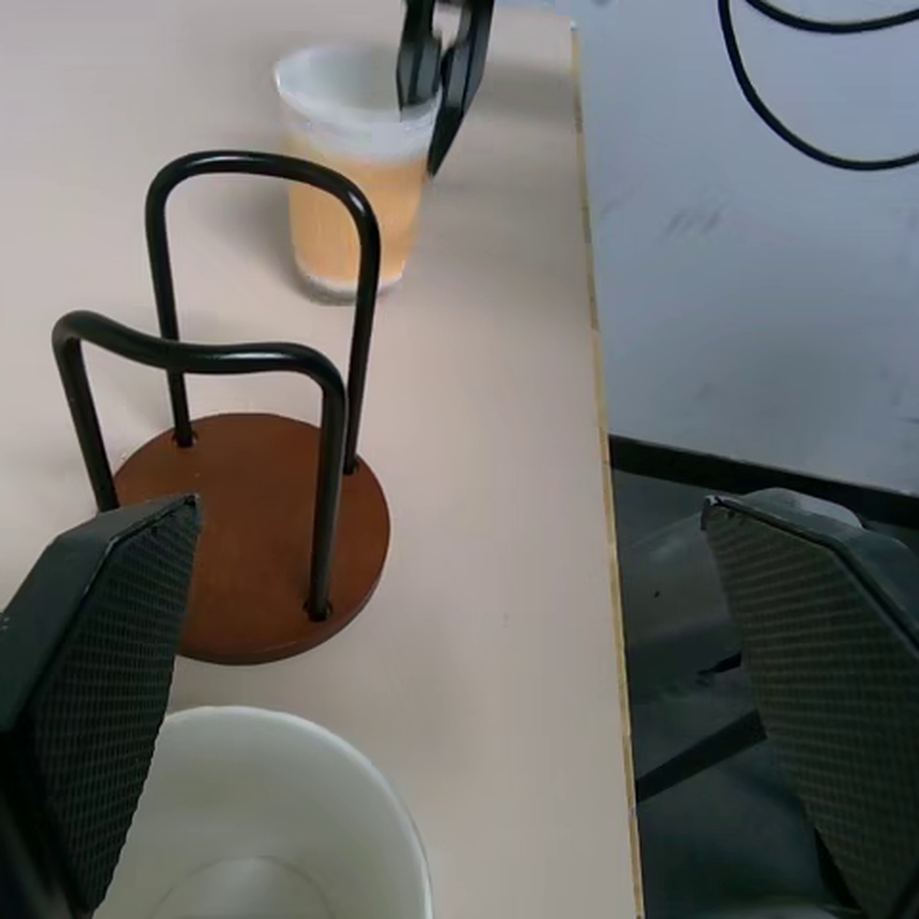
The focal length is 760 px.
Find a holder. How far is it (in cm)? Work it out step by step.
Location: (263, 607)
Endpoints: (211, 152), (229, 662)
Span in the image = √((229 − 211)² + (662 − 152)²) = 510 px
Actual span ≈ 15.3 cm
Depth = focal length × actual span ÷ span in the image = 760 × 15.3 ÷ 510 = 22.8 cm
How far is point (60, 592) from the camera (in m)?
0.069
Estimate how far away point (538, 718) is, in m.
0.243
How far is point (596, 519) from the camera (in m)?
0.296
